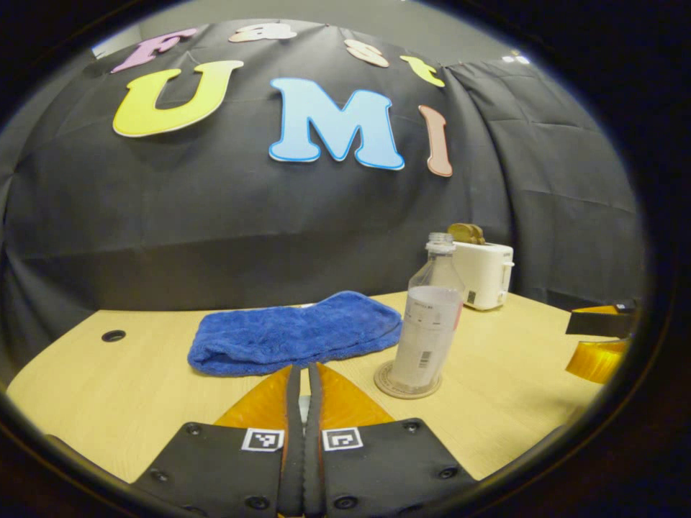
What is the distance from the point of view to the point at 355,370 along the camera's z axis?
0.991ft

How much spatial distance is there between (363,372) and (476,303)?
1.205 ft

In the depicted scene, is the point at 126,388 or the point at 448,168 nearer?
the point at 126,388

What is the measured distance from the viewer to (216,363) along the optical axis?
0.834 ft

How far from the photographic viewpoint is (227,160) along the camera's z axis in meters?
0.426

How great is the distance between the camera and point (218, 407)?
0.186 metres

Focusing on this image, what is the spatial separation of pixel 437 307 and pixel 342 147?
50.6 centimetres

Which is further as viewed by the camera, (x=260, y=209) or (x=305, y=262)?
(x=305, y=262)

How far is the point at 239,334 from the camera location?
0.320 metres

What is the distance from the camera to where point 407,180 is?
639mm

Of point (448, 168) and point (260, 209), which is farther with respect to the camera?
point (448, 168)

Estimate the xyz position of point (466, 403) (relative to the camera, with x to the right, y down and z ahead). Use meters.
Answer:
(0.166, 0.199, 0.205)

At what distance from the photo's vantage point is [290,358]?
297 millimetres

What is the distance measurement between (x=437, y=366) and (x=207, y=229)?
50.9cm

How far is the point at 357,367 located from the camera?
0.307 meters

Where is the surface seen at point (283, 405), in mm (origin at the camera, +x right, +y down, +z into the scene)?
(-24, 75, 81)

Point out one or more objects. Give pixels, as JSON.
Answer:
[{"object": "clear plastic water bottle", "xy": [427, 321]}]

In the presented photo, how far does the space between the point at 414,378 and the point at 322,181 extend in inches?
19.59
